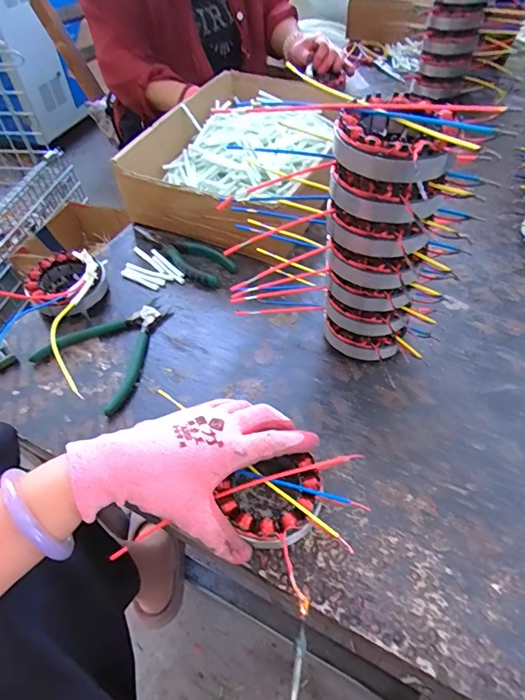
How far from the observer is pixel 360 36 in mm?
995

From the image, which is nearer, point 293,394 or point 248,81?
point 293,394

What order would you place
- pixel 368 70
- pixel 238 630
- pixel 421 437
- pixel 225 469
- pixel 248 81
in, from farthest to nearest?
pixel 368 70, pixel 238 630, pixel 248 81, pixel 421 437, pixel 225 469

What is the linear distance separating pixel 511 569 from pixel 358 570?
0.374 ft

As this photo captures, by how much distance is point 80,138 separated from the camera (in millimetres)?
1933

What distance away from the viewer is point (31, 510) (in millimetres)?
279

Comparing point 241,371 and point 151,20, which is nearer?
point 241,371

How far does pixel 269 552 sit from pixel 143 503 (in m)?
0.113

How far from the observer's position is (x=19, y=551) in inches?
10.83

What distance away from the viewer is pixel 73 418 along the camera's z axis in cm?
42.4

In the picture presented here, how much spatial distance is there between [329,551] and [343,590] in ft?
0.091

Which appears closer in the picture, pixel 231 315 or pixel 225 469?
pixel 225 469

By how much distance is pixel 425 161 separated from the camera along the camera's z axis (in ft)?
0.945

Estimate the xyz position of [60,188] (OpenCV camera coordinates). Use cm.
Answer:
(-54.6, -43.7, 118.5)

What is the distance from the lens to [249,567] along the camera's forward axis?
13.16 inches

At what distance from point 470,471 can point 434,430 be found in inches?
1.77

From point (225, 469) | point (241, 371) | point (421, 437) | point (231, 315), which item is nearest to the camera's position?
point (225, 469)

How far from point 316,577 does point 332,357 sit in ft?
0.698

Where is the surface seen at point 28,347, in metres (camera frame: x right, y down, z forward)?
(-0.252, -0.003, 0.472)

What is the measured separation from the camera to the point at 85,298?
0.484 metres

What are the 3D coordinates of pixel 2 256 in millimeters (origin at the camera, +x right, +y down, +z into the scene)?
(-609, -218, 1029)

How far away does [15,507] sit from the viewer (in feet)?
0.909

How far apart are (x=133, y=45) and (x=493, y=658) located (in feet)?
3.349
